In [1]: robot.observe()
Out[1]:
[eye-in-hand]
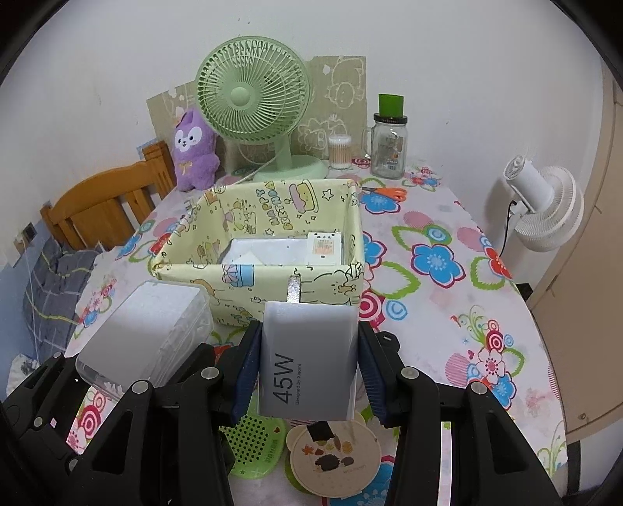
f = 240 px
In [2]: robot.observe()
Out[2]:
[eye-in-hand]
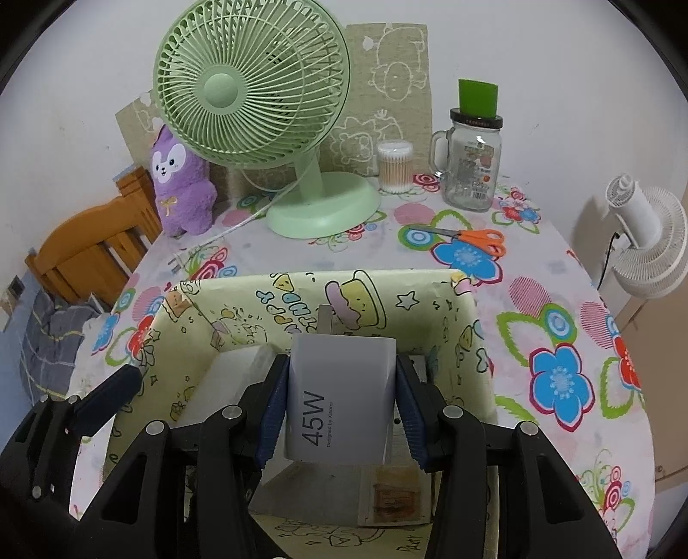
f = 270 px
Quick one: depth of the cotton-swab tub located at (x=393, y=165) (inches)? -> 14.0
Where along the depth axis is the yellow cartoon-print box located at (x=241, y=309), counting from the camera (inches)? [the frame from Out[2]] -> 6.7
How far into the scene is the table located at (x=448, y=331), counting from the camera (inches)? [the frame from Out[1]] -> 8.9
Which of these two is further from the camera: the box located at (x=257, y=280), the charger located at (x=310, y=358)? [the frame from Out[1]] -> box
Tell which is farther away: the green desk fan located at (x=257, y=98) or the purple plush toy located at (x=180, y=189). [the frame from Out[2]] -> purple plush toy
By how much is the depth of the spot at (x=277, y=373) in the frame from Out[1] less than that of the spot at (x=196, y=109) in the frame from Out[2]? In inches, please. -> 3.1
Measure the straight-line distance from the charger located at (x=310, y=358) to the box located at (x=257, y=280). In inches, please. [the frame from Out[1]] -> 3.8
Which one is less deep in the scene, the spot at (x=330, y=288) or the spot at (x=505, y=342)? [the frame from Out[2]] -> spot at (x=330, y=288)
